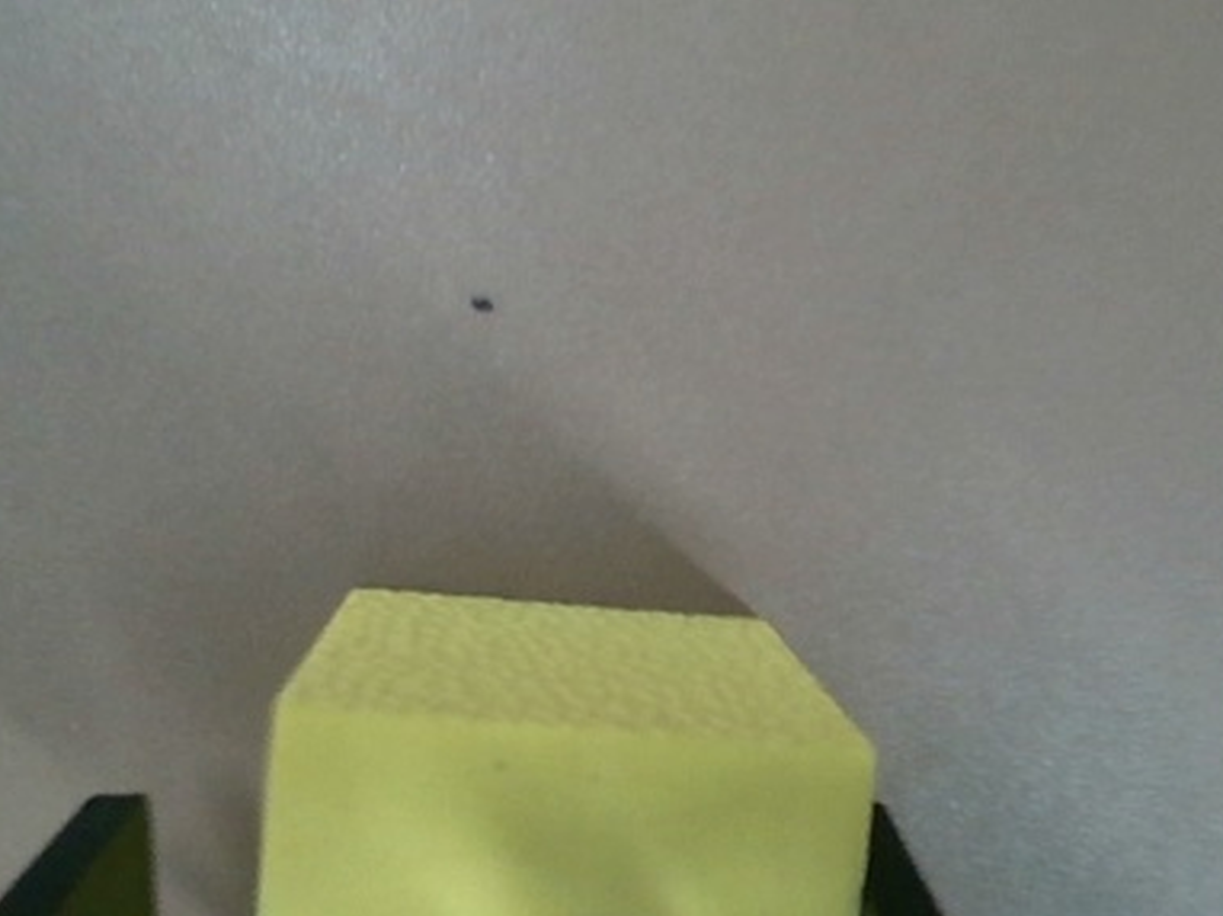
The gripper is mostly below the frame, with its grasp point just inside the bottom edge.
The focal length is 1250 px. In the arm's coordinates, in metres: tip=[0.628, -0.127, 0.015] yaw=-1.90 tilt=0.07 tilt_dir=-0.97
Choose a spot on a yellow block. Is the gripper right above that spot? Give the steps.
Yellow block: at (555, 869)
Going straight down, the gripper lands at: (486, 889)
Error right in the image ~ 0.008 m
Error up in the image ~ 0.017 m
Image right, in the arm's axes = (cos(yaw), sin(yaw)) = (cos(-1.90), sin(-1.90)) = (-0.323, -0.946)
Image up, in the arm's axes = (-sin(yaw), cos(yaw)) = (0.946, -0.323)
Move = error right * image right + error up * image up = 0.008 * (-0.323, -0.946) + 0.017 * (0.946, -0.323) = (0.013, -0.013) m
Target = tip + move = (0.628, -0.127) + (0.013, -0.013) = (0.641, -0.140) m
Distance to move = sqrt(0.013**2 + (-0.013)**2) = 0.018 m
Lined up (within 0.02 m)? 0.018 < 0.02, so yes
